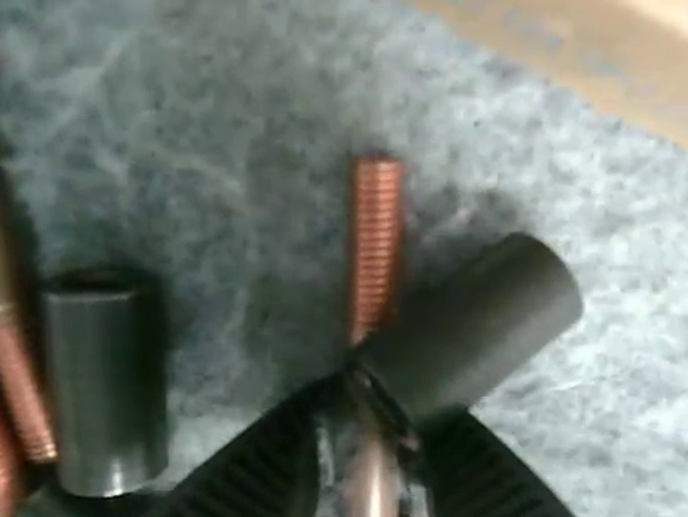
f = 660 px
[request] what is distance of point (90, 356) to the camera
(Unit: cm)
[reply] 10.7cm
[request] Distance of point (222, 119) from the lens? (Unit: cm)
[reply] 10.5cm
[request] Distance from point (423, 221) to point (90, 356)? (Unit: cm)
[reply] 5.6cm
